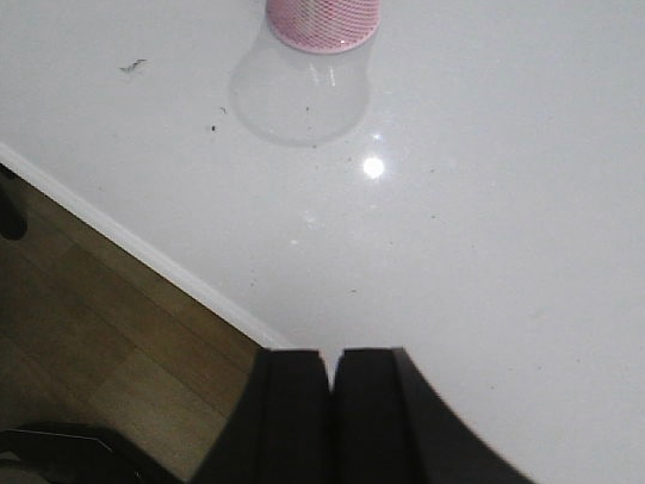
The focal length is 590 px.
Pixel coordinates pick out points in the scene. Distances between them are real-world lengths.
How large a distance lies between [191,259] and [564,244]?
0.21 metres

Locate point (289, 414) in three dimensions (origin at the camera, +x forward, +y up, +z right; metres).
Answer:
(0.091, -0.026, -0.005)

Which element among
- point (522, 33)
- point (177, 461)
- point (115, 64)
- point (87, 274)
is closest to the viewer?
point (115, 64)

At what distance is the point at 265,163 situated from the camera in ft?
1.19

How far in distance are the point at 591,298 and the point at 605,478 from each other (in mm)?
94

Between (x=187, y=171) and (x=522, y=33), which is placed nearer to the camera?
(x=187, y=171)

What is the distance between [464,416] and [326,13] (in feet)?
0.84

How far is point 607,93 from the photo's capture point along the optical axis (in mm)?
399

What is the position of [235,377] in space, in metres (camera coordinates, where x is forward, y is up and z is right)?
(1.083, -0.248, -0.160)

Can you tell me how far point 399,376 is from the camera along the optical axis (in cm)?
10.2

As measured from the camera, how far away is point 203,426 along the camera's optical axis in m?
1.04

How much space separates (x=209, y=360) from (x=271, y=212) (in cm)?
80.7

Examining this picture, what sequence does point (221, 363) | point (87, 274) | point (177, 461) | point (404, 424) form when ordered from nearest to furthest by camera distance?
1. point (404, 424)
2. point (177, 461)
3. point (221, 363)
4. point (87, 274)

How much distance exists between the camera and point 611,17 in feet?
1.42

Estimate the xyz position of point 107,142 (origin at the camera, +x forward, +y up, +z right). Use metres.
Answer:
(0.364, 0.062, -0.133)

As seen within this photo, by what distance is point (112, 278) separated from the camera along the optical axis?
1.16 m

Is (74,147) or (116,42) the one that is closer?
(74,147)

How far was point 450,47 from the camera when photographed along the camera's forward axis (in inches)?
16.22

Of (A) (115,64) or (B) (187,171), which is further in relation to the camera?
(A) (115,64)

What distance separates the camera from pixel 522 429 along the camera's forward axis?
29.5 cm

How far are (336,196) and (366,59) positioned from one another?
4.45 inches

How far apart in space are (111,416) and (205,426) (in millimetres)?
167

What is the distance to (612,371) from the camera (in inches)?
12.24
